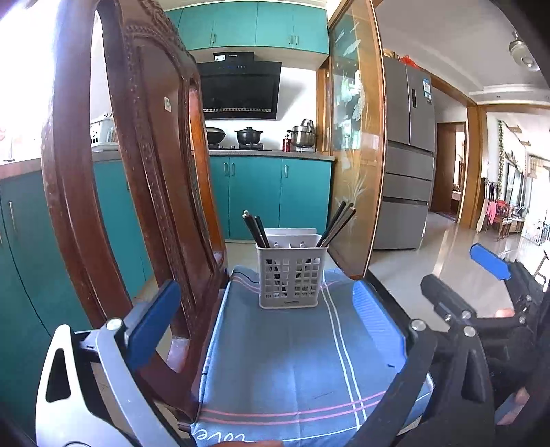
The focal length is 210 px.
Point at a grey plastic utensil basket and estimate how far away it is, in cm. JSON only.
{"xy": [291, 275], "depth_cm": 42.4}
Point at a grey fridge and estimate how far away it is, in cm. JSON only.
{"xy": [409, 155], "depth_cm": 147.5}
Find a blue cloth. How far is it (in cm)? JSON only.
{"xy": [296, 361], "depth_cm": 30.4}
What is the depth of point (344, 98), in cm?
136.8
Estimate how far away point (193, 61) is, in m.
0.360
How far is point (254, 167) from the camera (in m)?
1.636
